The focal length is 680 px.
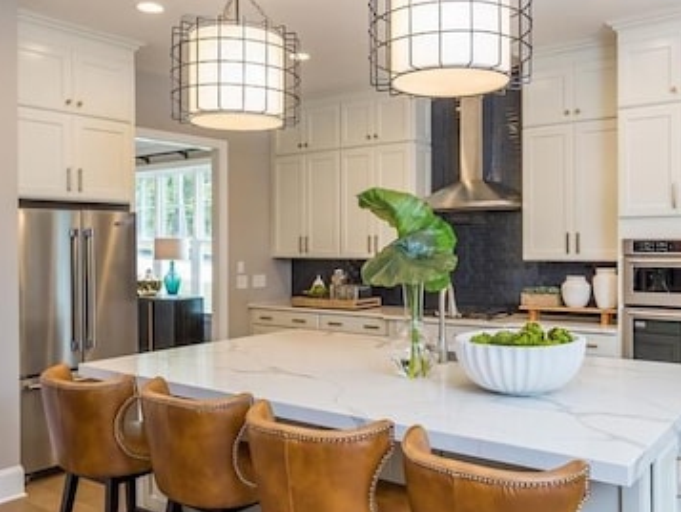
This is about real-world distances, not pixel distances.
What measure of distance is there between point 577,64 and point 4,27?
11.4 feet

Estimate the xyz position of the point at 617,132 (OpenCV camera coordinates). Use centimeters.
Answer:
(179, -80, 428)

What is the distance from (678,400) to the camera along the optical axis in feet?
7.01

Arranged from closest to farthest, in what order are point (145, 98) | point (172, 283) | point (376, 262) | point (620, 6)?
point (376, 262)
point (620, 6)
point (145, 98)
point (172, 283)

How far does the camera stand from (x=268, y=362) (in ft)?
9.87

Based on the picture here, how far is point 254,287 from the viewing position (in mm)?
6077

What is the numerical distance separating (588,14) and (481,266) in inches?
81.9

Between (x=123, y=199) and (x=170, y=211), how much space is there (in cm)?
309

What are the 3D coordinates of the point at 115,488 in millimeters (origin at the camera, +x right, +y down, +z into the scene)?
(-866, 897, 2690)

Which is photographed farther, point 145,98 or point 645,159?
point 145,98

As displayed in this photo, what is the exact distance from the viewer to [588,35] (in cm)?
434

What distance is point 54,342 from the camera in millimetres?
4170

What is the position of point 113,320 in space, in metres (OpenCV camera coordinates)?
(-1.44, 0.41, 4.43)

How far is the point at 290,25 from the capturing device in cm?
427

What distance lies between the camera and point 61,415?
2651 mm

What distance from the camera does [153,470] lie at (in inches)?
97.1

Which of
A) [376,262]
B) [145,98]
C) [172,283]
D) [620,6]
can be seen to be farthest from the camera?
[172,283]

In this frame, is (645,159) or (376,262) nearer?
(376,262)

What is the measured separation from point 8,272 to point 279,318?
2.39 meters

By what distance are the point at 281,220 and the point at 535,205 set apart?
7.88ft

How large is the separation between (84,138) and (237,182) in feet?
5.60

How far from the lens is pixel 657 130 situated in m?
3.92

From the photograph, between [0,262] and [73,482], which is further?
[0,262]
